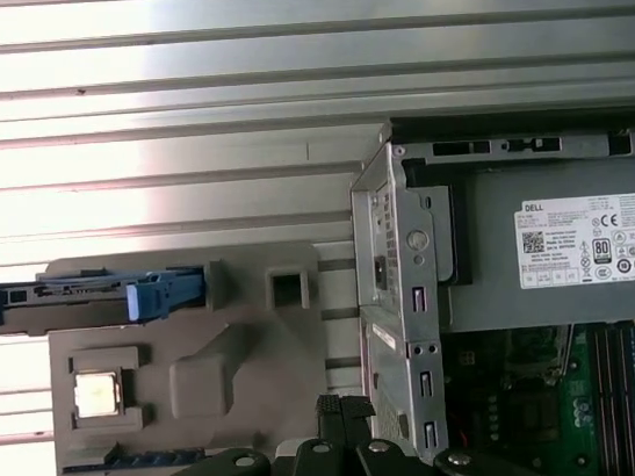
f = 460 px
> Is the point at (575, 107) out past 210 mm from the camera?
yes
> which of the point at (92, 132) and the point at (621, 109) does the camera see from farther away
point at (92, 132)
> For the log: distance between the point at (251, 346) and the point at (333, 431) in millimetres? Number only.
244
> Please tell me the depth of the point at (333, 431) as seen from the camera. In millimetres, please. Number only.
134
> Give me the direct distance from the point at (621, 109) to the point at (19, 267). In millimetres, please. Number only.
427
